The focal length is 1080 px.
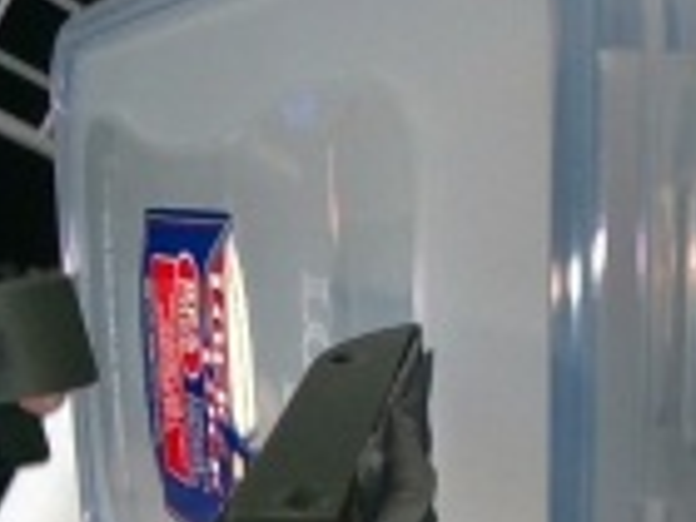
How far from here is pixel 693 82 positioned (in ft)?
0.259

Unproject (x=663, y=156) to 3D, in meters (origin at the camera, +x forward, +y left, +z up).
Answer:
(0.078, -0.023, 0.008)

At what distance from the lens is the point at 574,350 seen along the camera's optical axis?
0.255ft

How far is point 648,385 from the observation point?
7.7cm

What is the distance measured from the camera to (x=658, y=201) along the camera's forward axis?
78 millimetres

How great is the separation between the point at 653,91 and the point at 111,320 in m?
0.185

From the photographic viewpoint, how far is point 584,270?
7.8 cm

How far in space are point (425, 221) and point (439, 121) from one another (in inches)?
0.44

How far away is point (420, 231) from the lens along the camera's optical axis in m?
0.115

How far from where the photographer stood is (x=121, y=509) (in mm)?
246

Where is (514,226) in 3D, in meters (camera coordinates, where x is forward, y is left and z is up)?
(0.093, -0.015, 0.003)

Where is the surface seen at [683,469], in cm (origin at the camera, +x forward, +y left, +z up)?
(7.8, -2.5, -1.6)

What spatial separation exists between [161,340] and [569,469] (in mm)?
153

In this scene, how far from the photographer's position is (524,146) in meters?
0.092

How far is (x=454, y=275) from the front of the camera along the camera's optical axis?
104 millimetres

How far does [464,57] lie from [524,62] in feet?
0.035
